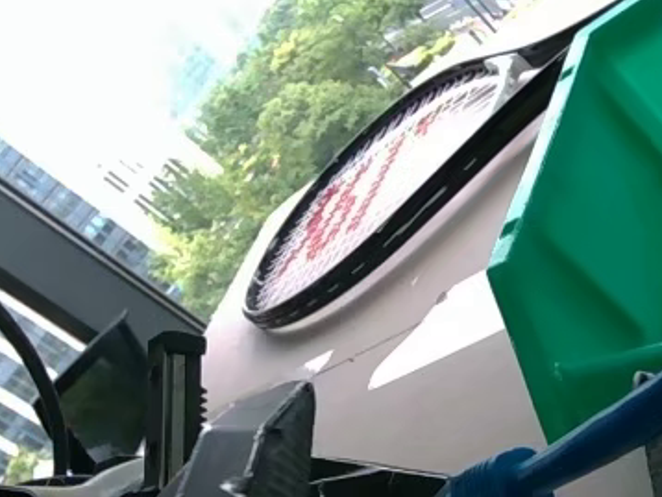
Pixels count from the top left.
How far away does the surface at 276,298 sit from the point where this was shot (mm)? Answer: 644
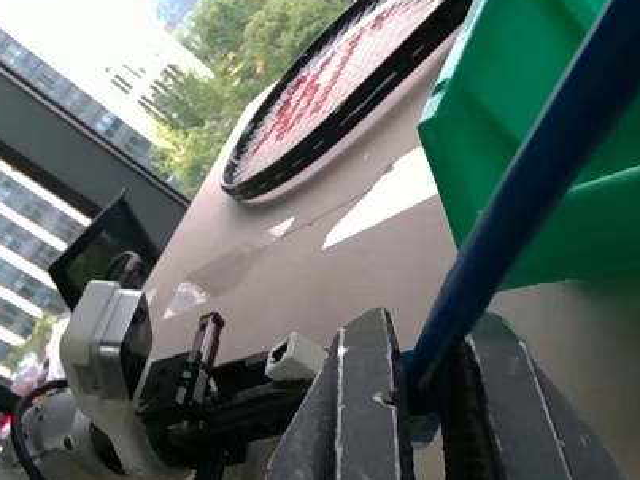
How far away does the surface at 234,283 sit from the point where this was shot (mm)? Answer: 517
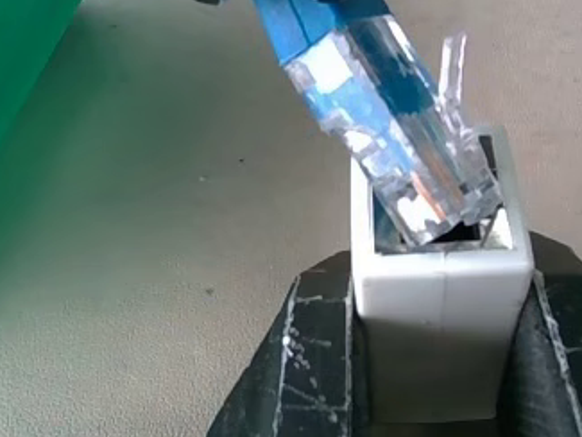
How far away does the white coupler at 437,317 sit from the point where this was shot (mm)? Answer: 72
